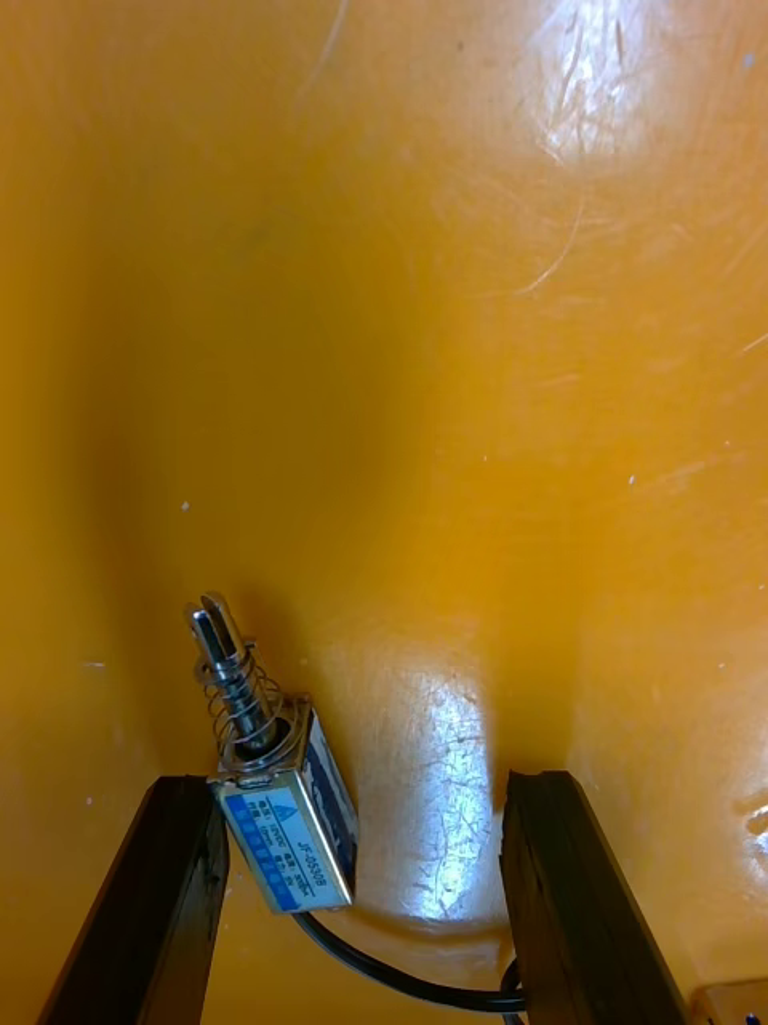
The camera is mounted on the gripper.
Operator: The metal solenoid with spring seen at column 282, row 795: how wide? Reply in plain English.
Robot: About 1.7 centimetres.
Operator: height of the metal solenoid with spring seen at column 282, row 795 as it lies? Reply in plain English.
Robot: I'd say 1.5 centimetres.
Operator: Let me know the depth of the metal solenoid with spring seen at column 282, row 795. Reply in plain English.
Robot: Close to 8.6 centimetres.
